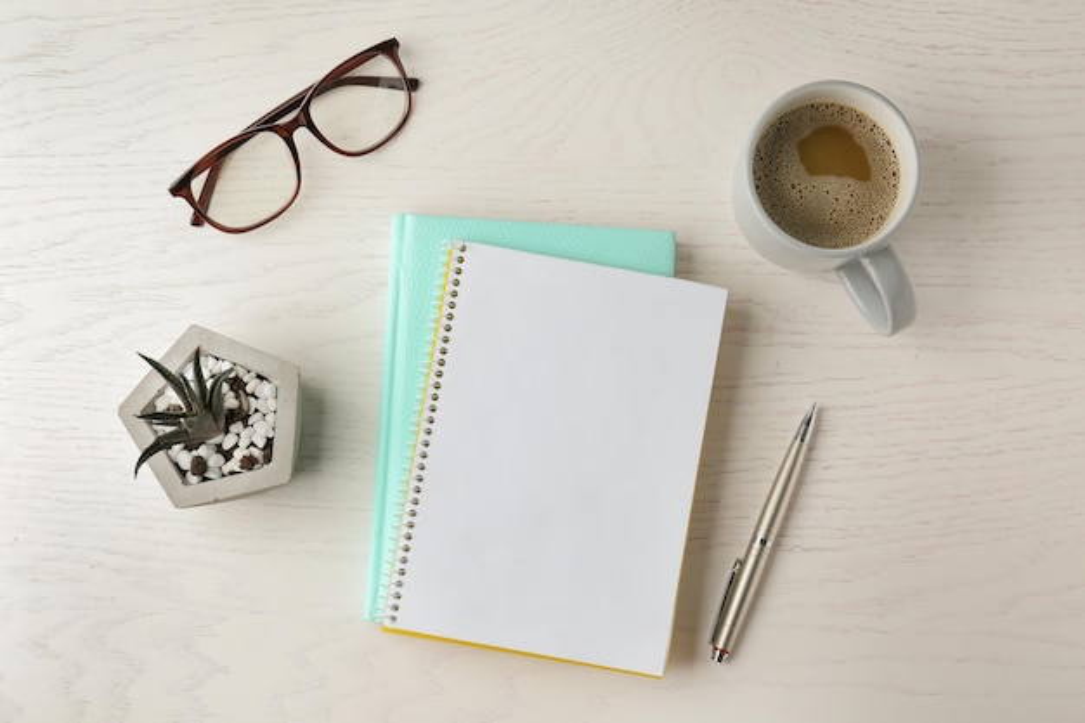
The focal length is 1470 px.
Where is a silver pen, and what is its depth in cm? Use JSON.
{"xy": [758, 545], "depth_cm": 74.8}
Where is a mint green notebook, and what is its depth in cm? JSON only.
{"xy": [418, 335], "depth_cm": 75.3}
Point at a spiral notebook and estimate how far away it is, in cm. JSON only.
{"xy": [557, 458], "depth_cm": 74.4}
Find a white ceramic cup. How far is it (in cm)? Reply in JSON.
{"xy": [864, 257], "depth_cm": 71.8}
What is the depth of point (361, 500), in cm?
76.4
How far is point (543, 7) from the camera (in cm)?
76.9
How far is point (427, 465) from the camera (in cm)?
74.1
